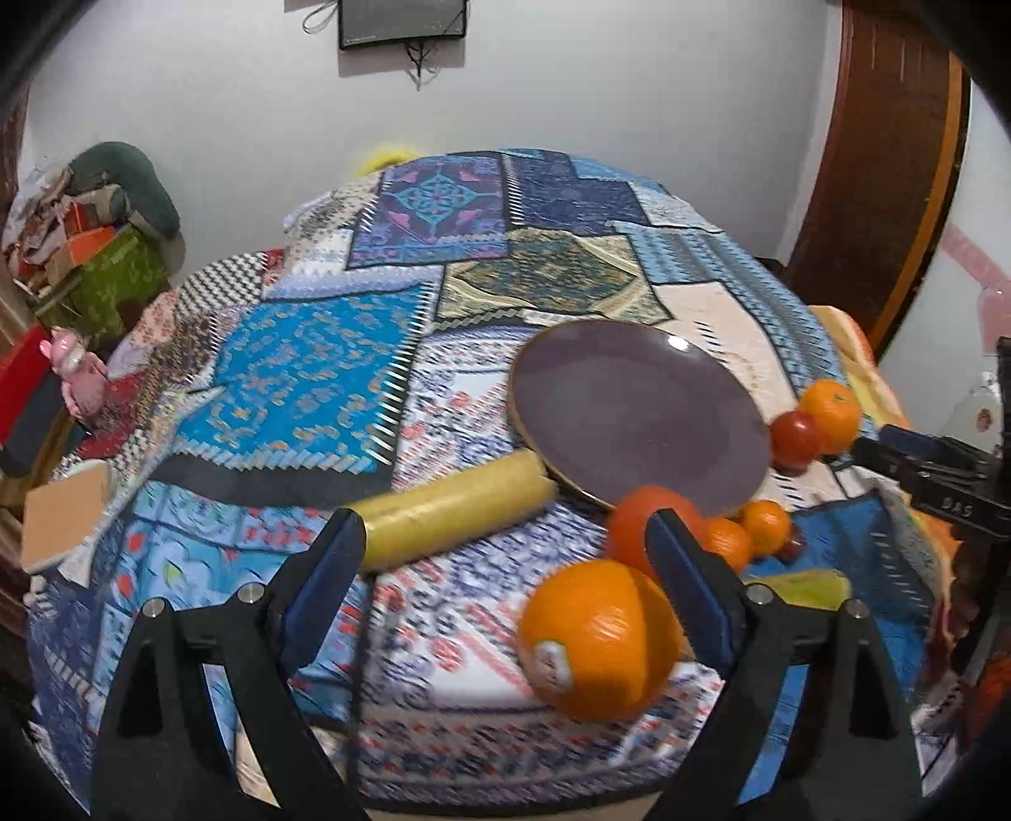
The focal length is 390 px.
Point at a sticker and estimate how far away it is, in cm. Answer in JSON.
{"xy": [553, 666], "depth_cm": 10.5}
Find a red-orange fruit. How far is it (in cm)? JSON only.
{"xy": [633, 518], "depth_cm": 14.9}
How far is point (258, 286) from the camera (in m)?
0.653
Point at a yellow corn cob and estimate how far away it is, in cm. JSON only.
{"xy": [456, 511], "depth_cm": 17.4}
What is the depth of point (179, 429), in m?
0.228
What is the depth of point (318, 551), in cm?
8.2
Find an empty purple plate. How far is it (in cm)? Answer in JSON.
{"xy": [639, 414], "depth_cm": 26.0}
